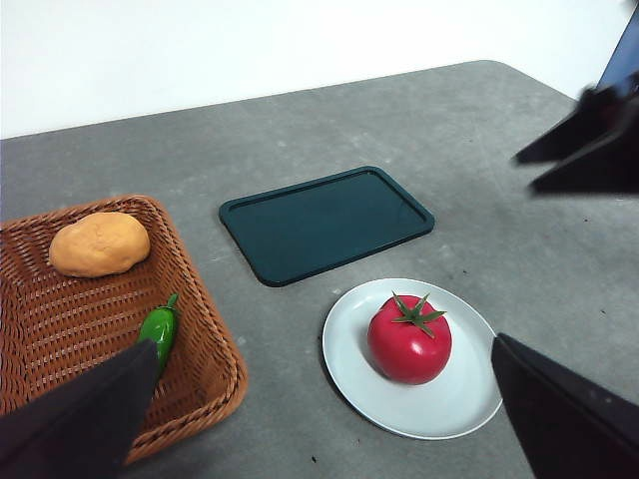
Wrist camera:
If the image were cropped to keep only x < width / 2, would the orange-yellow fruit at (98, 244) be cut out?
No
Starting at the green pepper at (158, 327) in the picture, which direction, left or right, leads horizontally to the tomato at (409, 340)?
Right
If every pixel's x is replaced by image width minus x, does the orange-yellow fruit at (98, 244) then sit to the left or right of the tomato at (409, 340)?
Right
